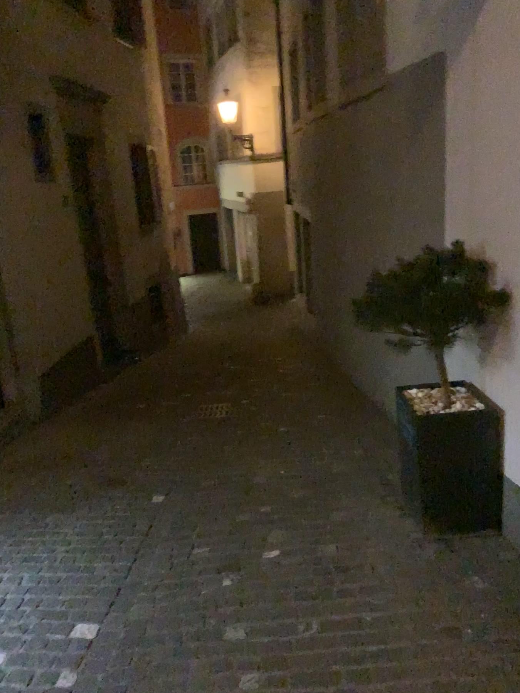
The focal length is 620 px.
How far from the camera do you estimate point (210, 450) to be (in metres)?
4.99

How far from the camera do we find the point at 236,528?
3566 millimetres

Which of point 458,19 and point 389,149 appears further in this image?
point 389,149

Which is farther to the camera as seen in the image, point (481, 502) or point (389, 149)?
point (389, 149)

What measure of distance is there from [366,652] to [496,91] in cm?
247

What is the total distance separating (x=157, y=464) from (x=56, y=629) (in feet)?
6.67

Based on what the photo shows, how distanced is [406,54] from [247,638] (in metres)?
3.62

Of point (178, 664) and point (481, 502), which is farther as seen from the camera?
point (481, 502)

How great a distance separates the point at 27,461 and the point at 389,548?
2.96 meters

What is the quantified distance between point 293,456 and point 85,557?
188 centimetres

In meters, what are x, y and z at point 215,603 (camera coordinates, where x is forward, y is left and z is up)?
(2.82, 0.20, -1.17)

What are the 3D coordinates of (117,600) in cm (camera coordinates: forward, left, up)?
(290, 67, -120)

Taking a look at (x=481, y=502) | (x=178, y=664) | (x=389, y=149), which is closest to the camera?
(x=178, y=664)

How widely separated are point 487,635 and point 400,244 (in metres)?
2.77

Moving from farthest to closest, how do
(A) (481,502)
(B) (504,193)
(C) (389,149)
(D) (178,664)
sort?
(C) (389,149) > (A) (481,502) > (B) (504,193) > (D) (178,664)

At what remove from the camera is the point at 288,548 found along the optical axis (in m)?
3.26

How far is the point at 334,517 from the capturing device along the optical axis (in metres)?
3.61

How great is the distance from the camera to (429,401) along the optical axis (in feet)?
10.5

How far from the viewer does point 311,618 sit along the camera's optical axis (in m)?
2.63

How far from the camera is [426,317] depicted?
289 centimetres

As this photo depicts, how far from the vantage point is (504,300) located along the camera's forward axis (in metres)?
2.96

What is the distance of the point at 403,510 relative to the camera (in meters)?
3.56

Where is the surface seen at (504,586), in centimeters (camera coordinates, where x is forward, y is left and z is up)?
(273, -109, -106)
